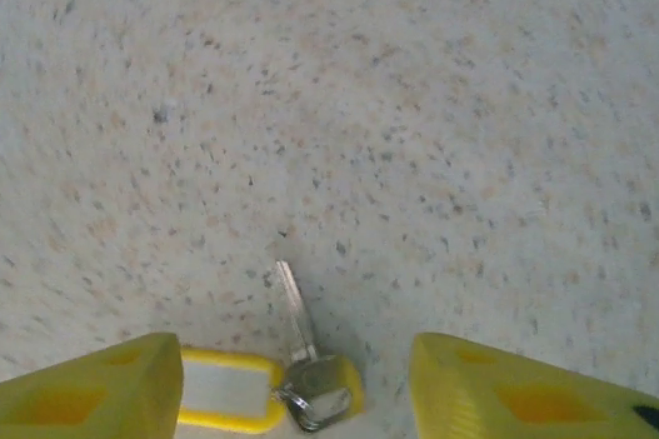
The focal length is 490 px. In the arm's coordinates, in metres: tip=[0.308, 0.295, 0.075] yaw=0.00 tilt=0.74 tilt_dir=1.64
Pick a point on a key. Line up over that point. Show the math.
Key: pixel (320, 392)
Spot straight below the gripper: (310, 340)
Gap right in the image ≈ 0.003 m
Gap up in the image ≈ -0.015 m
Image right, in the arm's axes = (cos(yaw), sin(yaw)) = (cos(0.00), sin(0.00)) = (1.000, 0.000)
Image up, in the arm's axes = (-sin(yaw), cos(yaw)) = (0.000, 1.000)
Move = gap right · image right + gap up · image up = 0.003 · (1.000, 0.000) + (-0.015) · (0.000, 1.000) = (0.003, -0.015) m
Target = tip + move = (0.308, 0.295) + (0.003, -0.015) = (0.311, 0.280) m
Distance to move = √(0.003² + (-0.015)²) = 0.015 m
Lined up before moving (within 0.02 m)? 0.015 < 0.02, so yes
